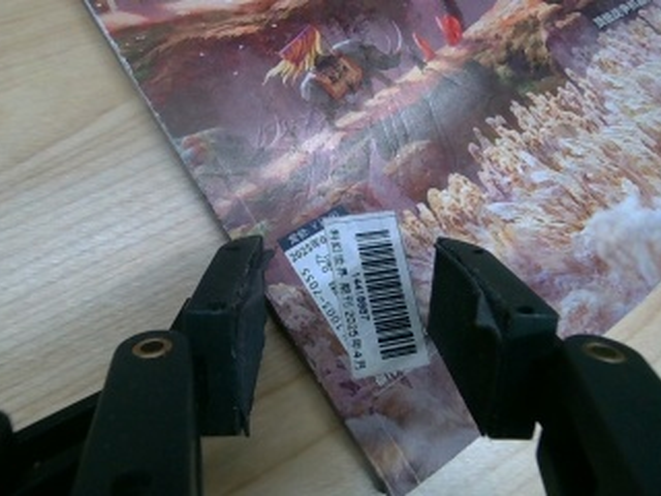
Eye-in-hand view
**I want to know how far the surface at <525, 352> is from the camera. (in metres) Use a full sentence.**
The estimated depth of the surface at <525, 352> from the camera is 0.071m.

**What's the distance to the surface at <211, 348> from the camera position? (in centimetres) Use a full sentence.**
Measured from the camera, the surface at <211, 348> is 6.9cm away.

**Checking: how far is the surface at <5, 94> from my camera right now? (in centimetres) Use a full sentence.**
The surface at <5, 94> has a depth from the camera of 11.0cm.

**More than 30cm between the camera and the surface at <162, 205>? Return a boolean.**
False

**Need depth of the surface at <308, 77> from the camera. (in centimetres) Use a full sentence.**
The depth of the surface at <308, 77> is 11.0cm.

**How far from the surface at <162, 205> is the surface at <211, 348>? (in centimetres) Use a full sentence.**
A straight line from the surface at <211, 348> to the surface at <162, 205> would be 5.6cm long.

